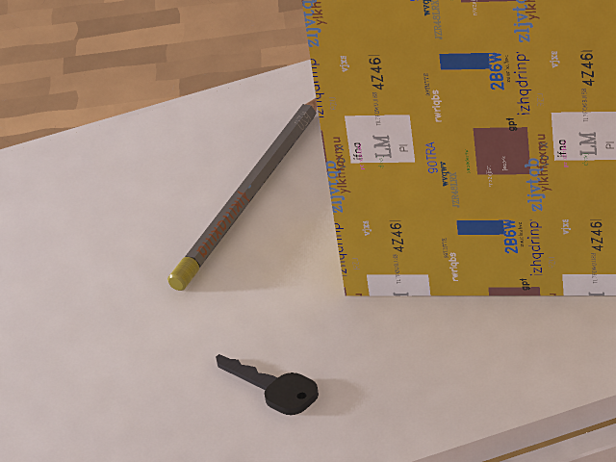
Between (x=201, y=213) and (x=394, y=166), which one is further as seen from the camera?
(x=201, y=213)

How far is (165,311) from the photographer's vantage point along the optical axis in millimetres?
964

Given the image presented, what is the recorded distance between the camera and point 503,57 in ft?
2.847

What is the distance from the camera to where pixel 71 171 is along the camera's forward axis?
1.055m

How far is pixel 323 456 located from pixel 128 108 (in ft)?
3.378

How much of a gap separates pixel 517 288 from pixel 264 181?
0.471ft

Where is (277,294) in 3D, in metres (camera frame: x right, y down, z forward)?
(-0.013, 0.027, 0.964)

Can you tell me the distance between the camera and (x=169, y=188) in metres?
1.035

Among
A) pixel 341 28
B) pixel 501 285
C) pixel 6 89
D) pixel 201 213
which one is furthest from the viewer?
pixel 6 89

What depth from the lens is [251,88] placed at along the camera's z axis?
109.1 centimetres

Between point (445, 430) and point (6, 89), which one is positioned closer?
point (445, 430)

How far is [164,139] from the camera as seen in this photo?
1.066 m

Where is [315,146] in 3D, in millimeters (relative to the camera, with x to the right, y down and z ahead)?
(3, -39, 1046)

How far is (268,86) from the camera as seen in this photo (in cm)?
109.1

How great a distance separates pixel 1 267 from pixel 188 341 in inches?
4.26

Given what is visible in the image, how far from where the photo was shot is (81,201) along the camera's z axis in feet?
3.395

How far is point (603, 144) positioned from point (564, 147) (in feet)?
0.052
